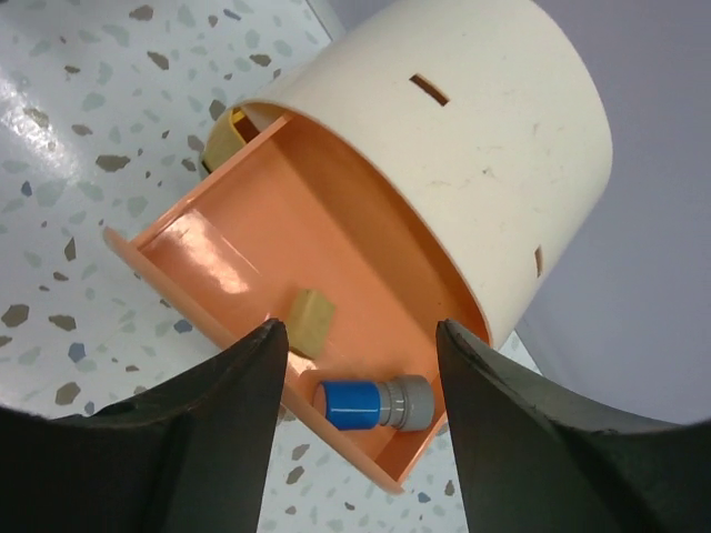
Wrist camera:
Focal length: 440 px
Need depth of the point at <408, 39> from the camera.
~9.2 inches
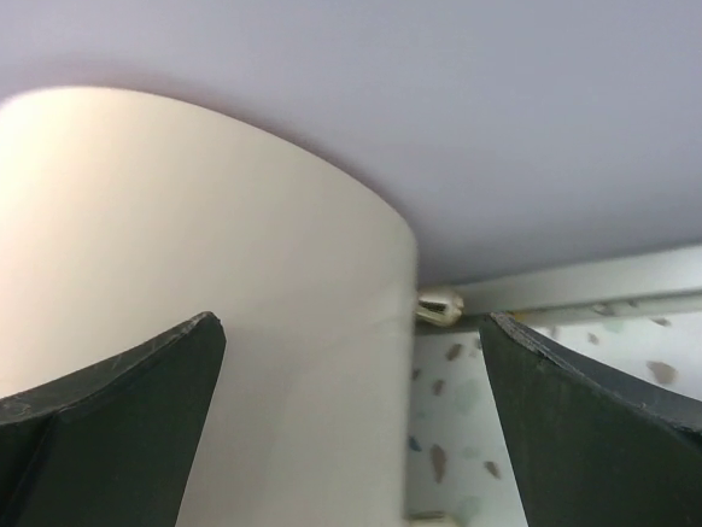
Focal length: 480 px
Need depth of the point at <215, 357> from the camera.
~5.8 inches
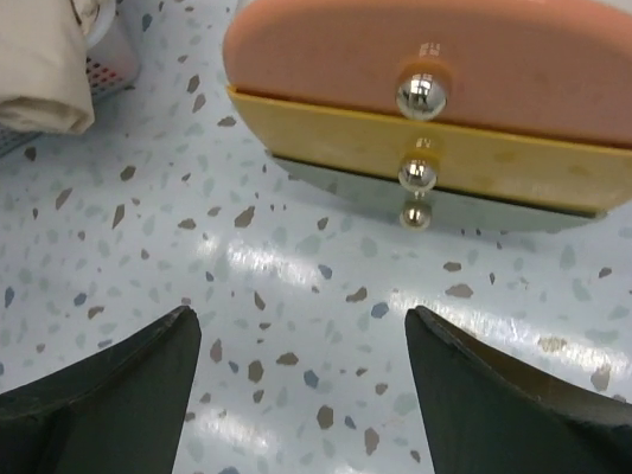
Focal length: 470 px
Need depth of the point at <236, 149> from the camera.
~17.8 inches
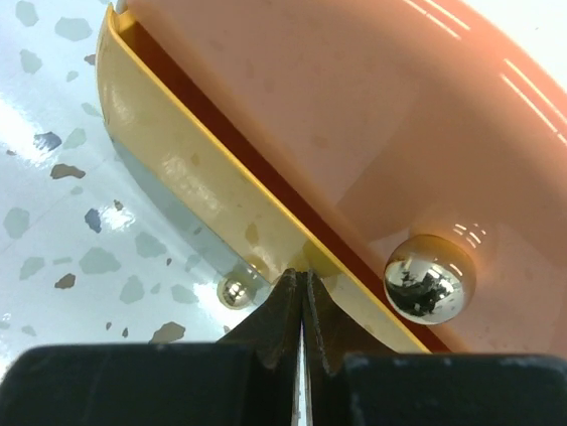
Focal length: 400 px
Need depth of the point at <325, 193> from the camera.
~4.6 inches
